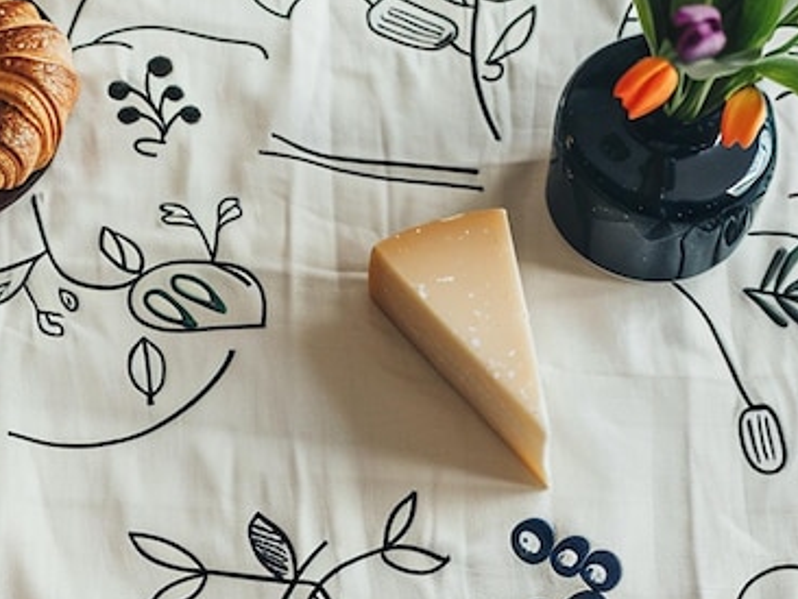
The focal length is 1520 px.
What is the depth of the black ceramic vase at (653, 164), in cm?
111.8
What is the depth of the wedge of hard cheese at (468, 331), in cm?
112.5
